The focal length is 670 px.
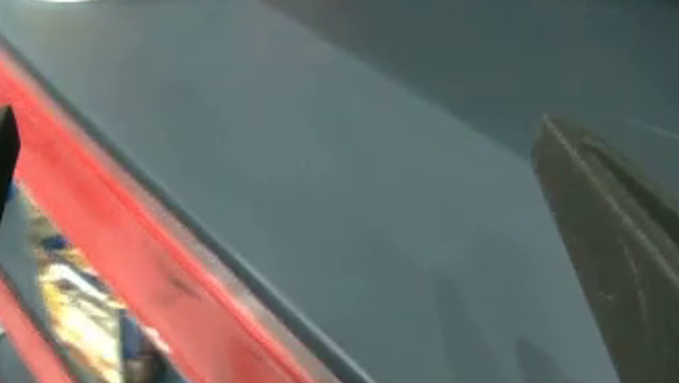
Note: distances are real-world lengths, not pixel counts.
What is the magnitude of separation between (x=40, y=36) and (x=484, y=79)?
0.748 feet

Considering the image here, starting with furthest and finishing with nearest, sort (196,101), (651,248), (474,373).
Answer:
1. (196,101)
2. (474,373)
3. (651,248)

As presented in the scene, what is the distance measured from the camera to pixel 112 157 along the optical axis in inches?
11.23

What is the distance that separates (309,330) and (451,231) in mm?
71

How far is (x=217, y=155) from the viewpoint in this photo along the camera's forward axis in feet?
0.93

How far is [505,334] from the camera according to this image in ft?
0.78

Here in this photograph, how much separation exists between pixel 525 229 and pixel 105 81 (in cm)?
19.8

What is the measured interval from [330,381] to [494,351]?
0.06 meters

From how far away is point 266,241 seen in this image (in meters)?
0.25

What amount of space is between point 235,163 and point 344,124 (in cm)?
5.4

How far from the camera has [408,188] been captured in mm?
279

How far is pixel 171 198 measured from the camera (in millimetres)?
264

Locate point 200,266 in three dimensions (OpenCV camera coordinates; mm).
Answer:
(-51, 28, 244)

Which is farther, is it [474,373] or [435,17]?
[435,17]

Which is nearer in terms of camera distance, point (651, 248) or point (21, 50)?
point (651, 248)

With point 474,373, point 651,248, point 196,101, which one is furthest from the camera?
point 196,101

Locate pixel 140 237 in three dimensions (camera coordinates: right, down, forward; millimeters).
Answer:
(-80, 19, 265)

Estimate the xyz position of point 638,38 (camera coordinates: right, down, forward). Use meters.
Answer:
(0.151, -0.079, 0.367)

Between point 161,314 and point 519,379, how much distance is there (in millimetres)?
132

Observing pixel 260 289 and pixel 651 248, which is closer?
pixel 651 248

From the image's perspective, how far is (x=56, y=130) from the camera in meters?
0.29

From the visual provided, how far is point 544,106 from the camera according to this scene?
1.061ft

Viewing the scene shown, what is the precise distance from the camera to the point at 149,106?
30.0cm
